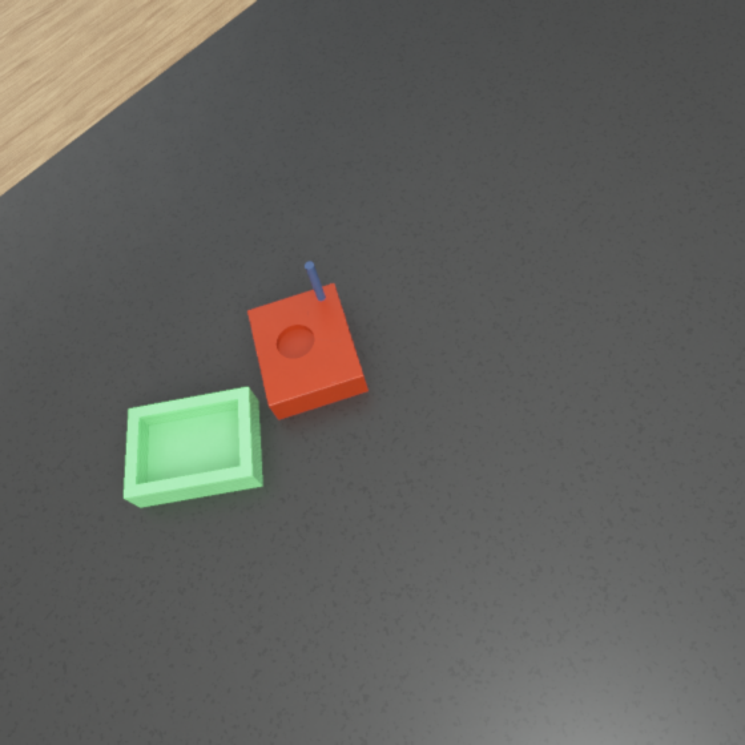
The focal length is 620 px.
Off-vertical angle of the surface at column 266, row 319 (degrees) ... 90
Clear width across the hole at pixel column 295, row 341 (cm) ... 3
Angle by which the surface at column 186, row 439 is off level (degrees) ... 0
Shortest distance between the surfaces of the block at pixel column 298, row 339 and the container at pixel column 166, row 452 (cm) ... 1
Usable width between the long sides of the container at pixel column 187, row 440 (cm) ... 5
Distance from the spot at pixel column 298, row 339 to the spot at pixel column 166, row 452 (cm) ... 12
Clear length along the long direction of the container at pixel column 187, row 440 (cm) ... 7
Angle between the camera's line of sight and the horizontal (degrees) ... 62
